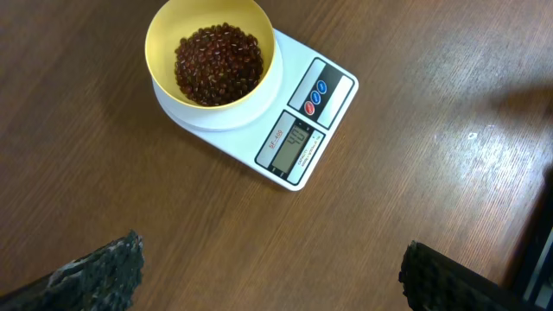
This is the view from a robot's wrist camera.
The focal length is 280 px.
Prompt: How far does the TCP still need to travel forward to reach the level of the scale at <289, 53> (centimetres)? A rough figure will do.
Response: About 27 cm.

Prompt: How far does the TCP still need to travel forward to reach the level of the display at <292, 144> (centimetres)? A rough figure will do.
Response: About 22 cm.

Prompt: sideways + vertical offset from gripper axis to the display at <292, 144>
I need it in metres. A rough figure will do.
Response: Shift 0.02 m right and 0.05 m down.

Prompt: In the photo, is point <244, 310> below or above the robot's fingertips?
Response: Point <244, 310> appears below the robot's fingertips in the photo.

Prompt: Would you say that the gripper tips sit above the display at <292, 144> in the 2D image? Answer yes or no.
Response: No.

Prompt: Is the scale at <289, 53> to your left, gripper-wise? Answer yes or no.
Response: no

